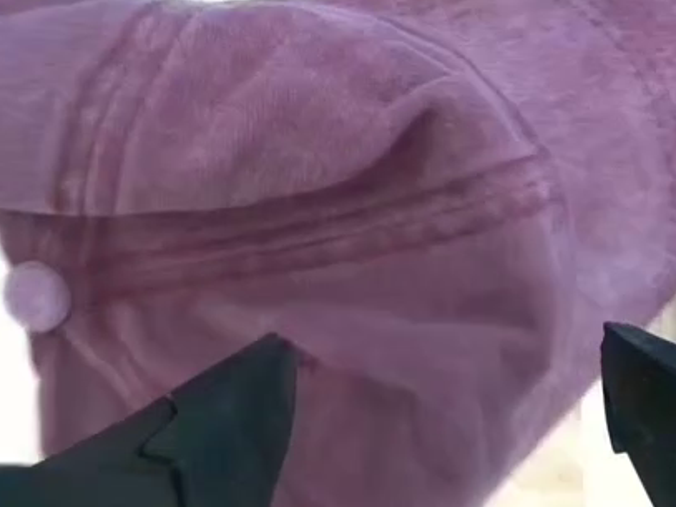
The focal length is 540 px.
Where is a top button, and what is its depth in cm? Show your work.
Pixel: (30, 295)
Opposite edges: (20, 263), (52, 329)
Apparent size = √((52 − 20)² + (329 − 263)²) = 73 px
True size ≈ 1.7 cm
Distance = focal length × true size / apparent size = 540 × 1.7 / 73 = 12.6 cm
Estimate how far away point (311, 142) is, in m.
0.107
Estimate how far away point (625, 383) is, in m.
0.095
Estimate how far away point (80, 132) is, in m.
0.106
